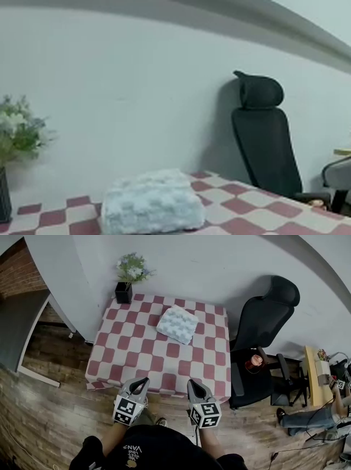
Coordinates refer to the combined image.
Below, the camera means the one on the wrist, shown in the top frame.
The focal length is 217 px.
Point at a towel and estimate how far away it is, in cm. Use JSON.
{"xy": [152, 202], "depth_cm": 38.7}
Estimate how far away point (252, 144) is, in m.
0.799
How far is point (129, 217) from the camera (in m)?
0.366
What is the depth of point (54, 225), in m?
0.412
